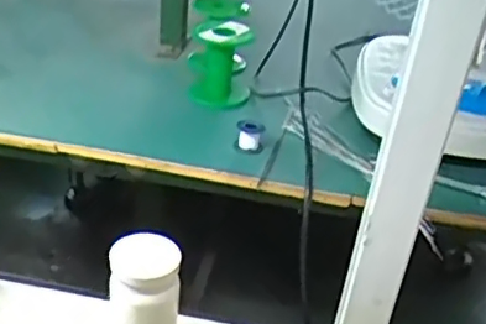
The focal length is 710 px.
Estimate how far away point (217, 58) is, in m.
0.731
